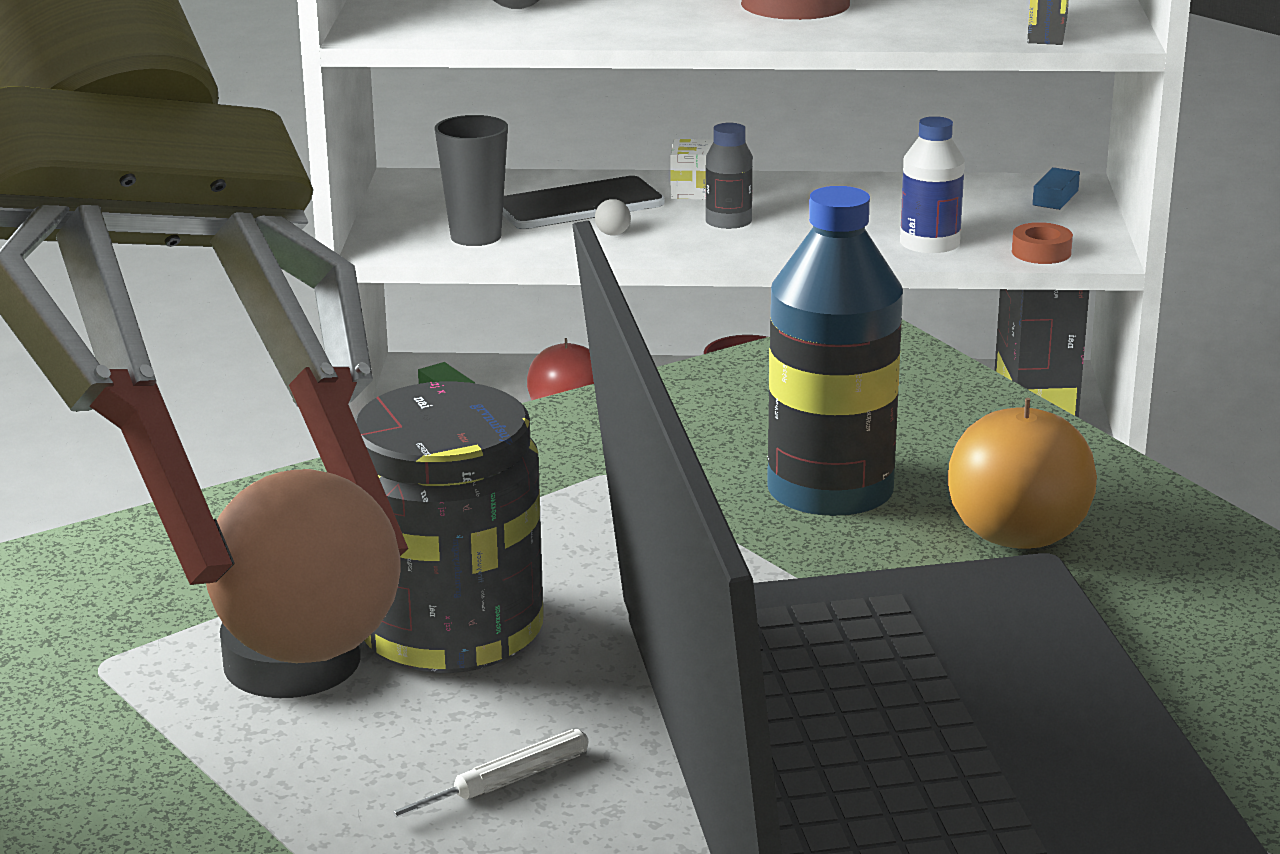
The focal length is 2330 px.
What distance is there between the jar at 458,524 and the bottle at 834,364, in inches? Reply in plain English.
The distance is about 9 inches.
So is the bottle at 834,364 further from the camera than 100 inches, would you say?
nope
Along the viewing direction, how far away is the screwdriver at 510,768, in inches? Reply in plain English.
That's 39 inches.
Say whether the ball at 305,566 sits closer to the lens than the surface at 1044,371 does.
yep
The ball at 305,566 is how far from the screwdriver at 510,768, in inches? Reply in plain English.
My estimate is 14 inches.
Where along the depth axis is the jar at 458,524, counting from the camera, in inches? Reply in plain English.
Roughly 41 inches from the viewpoint.
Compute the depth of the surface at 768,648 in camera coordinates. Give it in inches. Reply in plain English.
Looks like 42 inches.
